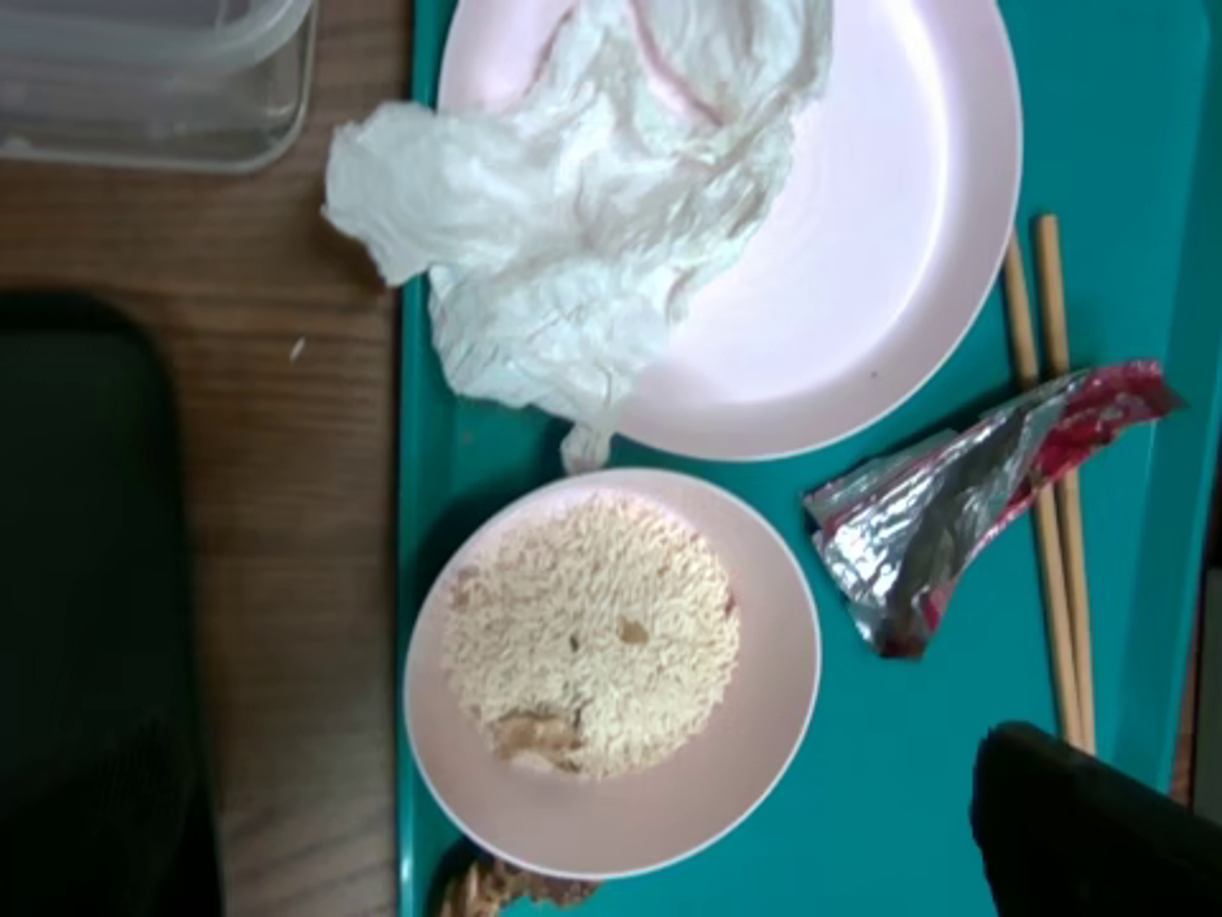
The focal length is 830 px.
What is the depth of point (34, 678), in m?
0.237
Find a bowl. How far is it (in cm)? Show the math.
Pixel: (571, 826)
Edges: (422, 768), (802, 578)
Size in the image = sqrt((802 - 422)^2 + (768 - 578)^2) = 425 px
True size: about 12.0 cm
Distance from the camera = focal length * true size / size in the image = 830 * 12.0 / 425 = 23.4 cm
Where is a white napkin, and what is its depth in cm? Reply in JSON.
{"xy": [571, 205], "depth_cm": 23.9}
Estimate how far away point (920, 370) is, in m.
0.269
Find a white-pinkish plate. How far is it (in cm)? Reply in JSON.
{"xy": [826, 327], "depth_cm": 27.4}
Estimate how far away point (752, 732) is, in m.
0.257
